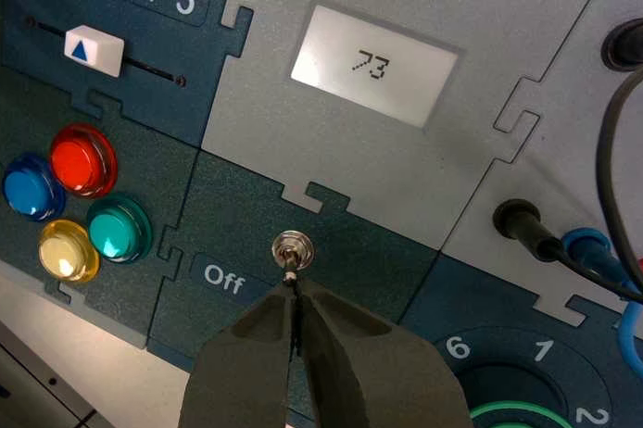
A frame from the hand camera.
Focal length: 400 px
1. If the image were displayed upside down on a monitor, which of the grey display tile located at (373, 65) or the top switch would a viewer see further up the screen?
The top switch.
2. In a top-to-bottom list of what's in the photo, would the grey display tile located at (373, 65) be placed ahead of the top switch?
Yes.
